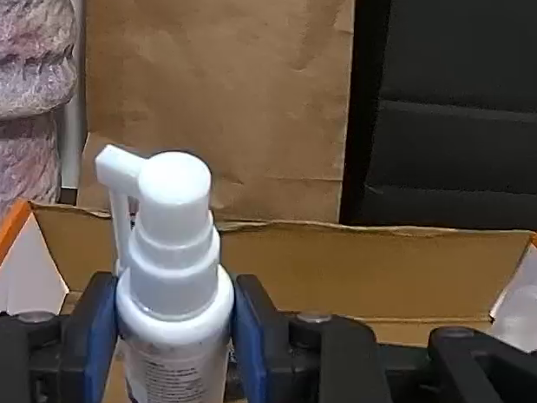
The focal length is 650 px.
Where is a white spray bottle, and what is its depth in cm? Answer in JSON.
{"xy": [173, 315], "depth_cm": 12.5}
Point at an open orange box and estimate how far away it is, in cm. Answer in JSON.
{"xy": [8, 254], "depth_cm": 32.8}
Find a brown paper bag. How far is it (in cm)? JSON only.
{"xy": [220, 55], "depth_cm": 47.1}
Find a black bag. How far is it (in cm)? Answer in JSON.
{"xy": [520, 20], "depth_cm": 40.8}
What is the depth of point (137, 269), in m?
0.12
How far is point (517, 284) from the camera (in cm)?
37.1
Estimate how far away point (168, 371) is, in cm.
13.1
